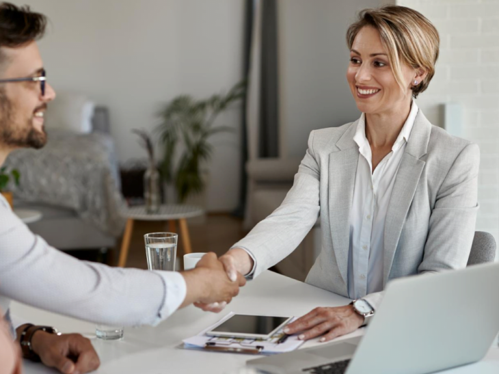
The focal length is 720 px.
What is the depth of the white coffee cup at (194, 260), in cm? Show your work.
Edges: (183, 255), (204, 255)
Real span ~ 4.8 cm
Span in the image = 204 - 183 = 21 px
Depth = focal length * real span / span in the image = 720 * 4.8 / 21 = 164.6 cm
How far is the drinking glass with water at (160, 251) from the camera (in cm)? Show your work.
Edges: (160, 232), (160, 270)
Real span ~ 8.4 cm
Span in the image = 270 - 232 = 38 px
Depth = focal length * real span / span in the image = 720 * 8.4 / 38 = 159.2 cm
